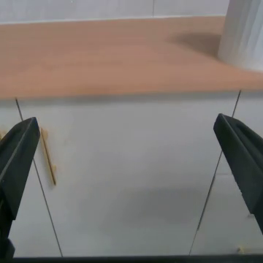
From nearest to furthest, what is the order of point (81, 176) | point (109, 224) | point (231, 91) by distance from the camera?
point (231, 91) → point (81, 176) → point (109, 224)

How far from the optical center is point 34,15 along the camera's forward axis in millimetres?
855

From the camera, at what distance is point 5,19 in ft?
2.789

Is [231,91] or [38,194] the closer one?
[231,91]

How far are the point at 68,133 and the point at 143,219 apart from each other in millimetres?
357

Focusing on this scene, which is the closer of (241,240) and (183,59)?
(183,59)

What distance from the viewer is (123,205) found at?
61.5 cm

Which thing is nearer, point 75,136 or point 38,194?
point 75,136

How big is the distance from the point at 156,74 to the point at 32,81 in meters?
0.215

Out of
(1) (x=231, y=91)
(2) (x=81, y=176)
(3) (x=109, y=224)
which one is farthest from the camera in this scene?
(3) (x=109, y=224)

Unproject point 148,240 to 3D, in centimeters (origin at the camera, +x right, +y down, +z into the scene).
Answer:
(5.4, 34.2, 74.0)

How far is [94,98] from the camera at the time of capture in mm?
404

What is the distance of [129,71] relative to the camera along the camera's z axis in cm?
43.1

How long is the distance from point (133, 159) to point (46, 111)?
0.688 feet

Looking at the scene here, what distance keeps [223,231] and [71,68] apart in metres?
0.636

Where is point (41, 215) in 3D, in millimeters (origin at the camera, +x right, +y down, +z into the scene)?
(-243, 227, 618)

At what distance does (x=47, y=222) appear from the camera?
0.642m

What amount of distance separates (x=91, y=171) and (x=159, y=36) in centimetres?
40.8

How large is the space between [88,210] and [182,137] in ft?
1.057

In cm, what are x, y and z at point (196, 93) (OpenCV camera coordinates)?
(11.3, -6.5, 42.0)

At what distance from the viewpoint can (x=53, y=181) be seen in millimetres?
500

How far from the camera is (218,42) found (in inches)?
23.78

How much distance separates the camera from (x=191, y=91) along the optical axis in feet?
1.327
